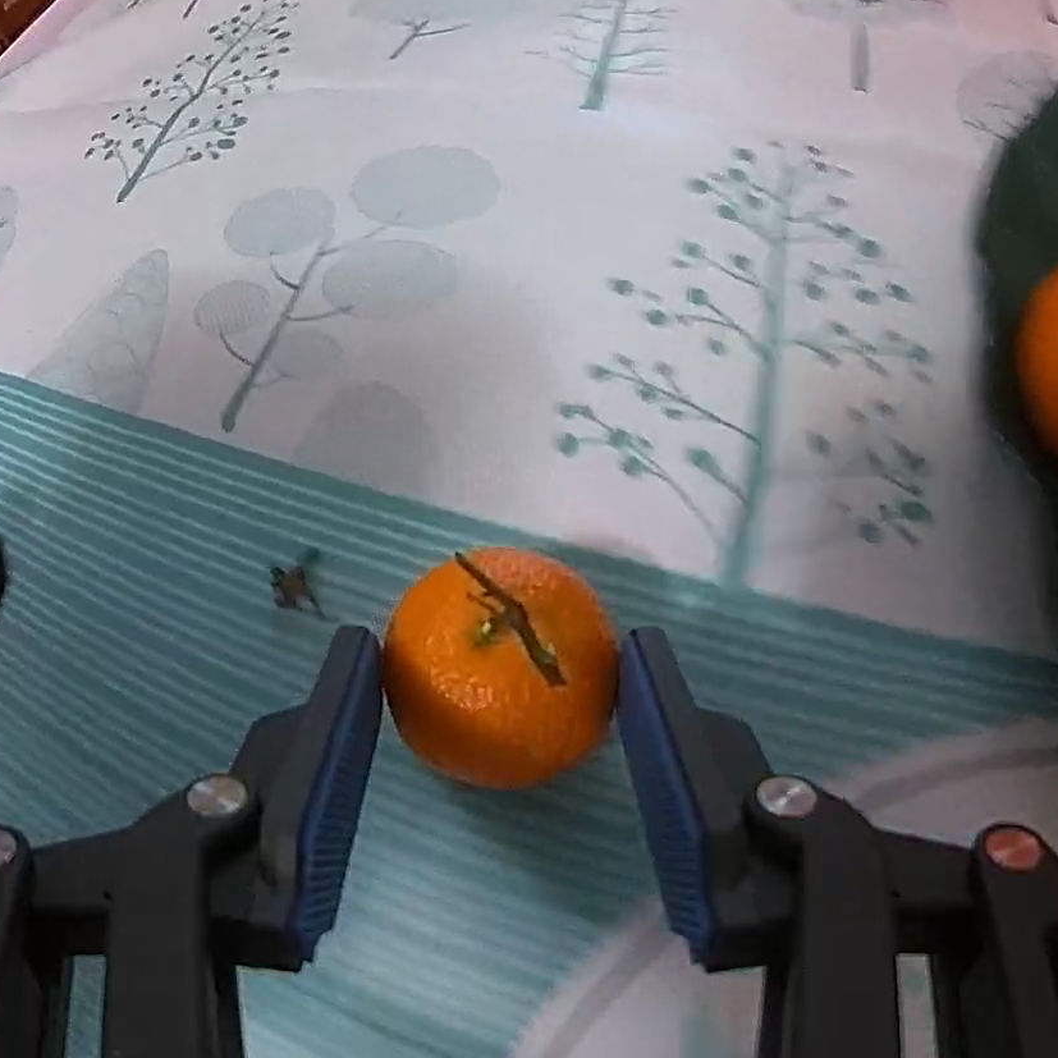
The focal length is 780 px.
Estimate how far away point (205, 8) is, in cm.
31.5
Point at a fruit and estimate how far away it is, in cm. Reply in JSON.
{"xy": [498, 651], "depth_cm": 11.5}
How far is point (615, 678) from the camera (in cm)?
12.2
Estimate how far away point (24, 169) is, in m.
0.283
